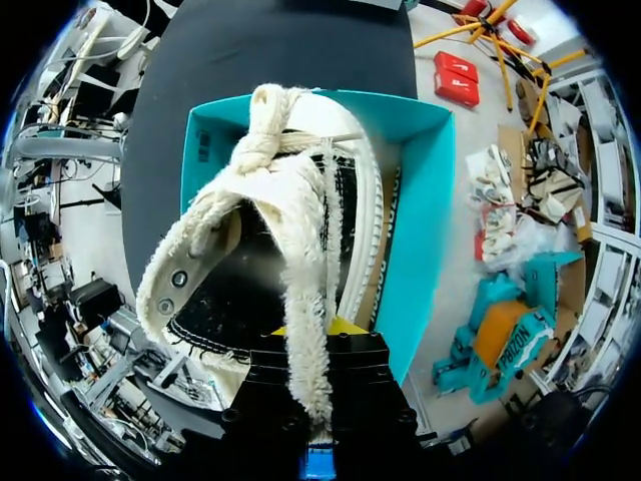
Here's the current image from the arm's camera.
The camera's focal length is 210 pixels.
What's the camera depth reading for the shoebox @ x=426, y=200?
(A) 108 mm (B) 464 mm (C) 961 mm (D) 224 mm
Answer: D
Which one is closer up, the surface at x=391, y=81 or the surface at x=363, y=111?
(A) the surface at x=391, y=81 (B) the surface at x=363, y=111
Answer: B
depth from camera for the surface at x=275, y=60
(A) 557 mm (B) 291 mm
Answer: B
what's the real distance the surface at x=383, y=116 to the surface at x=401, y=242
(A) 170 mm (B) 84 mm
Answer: A
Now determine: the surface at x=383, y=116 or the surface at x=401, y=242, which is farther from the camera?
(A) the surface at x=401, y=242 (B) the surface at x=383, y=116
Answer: A
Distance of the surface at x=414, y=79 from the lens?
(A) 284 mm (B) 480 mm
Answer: A
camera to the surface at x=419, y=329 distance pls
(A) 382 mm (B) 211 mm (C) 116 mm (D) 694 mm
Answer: B
